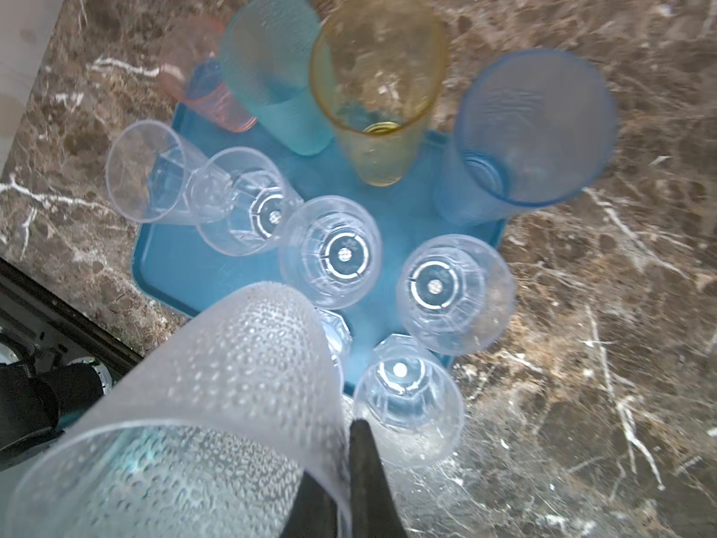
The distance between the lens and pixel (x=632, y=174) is 29.7 cm.
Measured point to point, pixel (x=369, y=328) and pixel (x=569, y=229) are 21.8 cm apart.
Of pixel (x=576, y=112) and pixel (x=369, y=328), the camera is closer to pixel (x=576, y=112).
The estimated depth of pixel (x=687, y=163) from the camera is 29.1 cm.
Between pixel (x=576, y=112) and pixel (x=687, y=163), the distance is 20.7 cm.
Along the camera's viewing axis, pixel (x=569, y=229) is 30.4 cm out.
